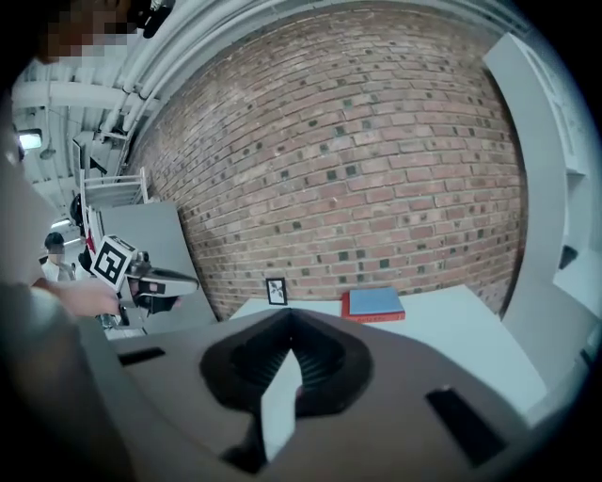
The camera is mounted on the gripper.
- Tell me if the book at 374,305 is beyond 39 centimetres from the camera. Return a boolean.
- true
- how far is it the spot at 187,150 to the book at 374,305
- 136.6 centimetres
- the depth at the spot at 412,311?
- 44.4 centimetres
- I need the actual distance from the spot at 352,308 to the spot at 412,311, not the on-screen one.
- 25.5 centimetres
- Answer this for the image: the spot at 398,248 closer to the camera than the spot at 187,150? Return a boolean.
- true
